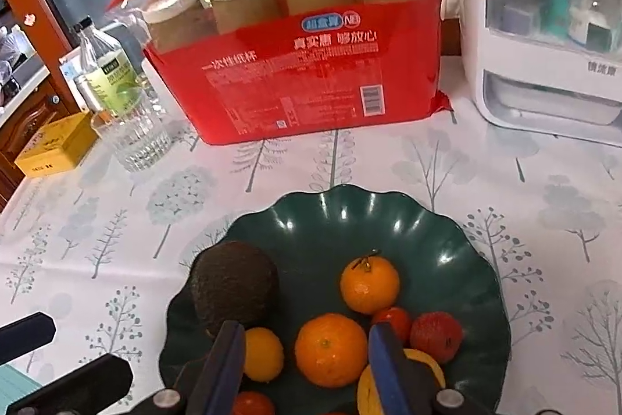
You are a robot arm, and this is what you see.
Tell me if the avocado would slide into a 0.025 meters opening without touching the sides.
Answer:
No.
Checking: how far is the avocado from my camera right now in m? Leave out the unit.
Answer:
0.227
